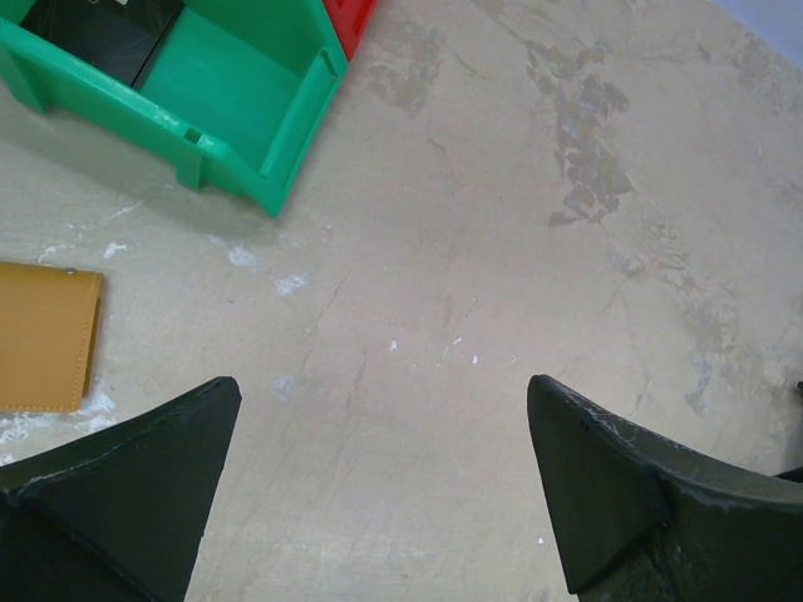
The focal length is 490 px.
Which vertical edge of the picture, left or right, is nearest to the orange-tan card holder at [44, 337]? left
If the goal is to get the green bin at [227, 100] nearer the photo's vertical midline, should I tap its left or right side? left
